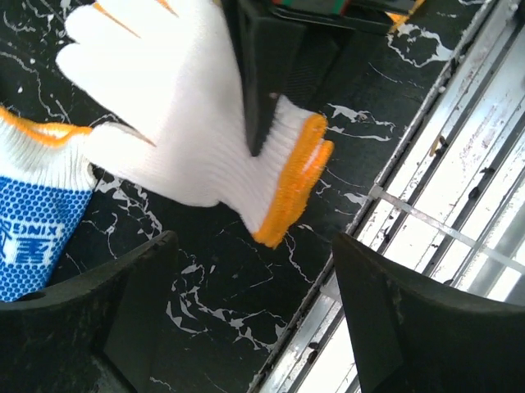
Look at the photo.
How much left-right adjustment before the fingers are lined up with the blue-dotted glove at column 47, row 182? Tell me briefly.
Just about 0.143m to the left.
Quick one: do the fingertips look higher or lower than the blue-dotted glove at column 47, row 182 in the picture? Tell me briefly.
The fingertips are lower in the picture.
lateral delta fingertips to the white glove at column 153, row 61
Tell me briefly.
Should be 0.074m to the left.
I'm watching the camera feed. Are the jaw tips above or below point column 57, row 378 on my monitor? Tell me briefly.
The jaw tips appear above point column 57, row 378 in the frame.
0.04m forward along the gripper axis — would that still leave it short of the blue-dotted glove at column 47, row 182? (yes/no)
Yes
